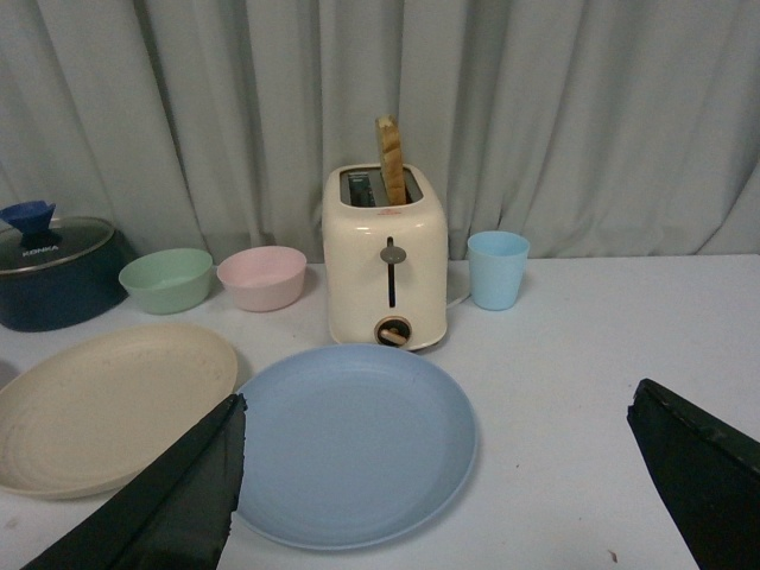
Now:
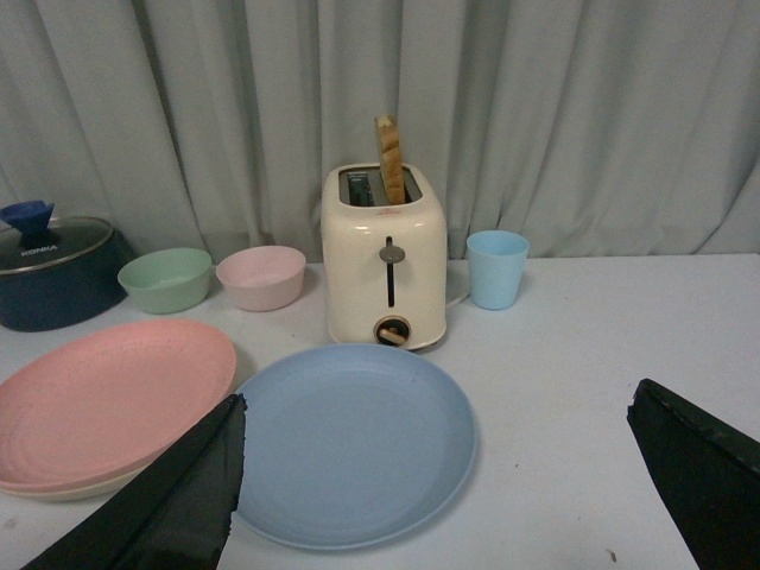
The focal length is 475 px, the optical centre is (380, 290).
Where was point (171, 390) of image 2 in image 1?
[172, 390]
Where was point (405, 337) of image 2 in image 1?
[406, 338]
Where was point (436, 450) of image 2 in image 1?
[437, 451]
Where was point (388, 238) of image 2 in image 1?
[389, 238]
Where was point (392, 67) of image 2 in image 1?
[393, 67]
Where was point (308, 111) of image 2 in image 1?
[309, 111]
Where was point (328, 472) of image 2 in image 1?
[329, 472]
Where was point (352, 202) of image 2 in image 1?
[352, 202]
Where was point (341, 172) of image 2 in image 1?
[342, 173]
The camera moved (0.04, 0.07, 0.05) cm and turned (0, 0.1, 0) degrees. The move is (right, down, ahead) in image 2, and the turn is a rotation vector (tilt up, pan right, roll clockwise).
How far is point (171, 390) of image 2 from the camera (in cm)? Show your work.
In image 1: (172, 390)
Lens distortion: small
Corrected for the turn = (172, 390) rotated by (0, -0.1, 0) degrees = (171, 390)
Disparity in x = 171 − 171 = 0 px, too small to triangulate
Depth by eye ≈ 48.4 cm
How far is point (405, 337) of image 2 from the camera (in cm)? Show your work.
In image 1: (406, 338)
Lens distortion: small
Corrected for the turn = (406, 338) rotated by (0, -0.1, 0) degrees = (405, 338)
Disparity in y = 338 − 337 = 1 px, too small to triangulate
Depth by eye ≈ 50.3 cm
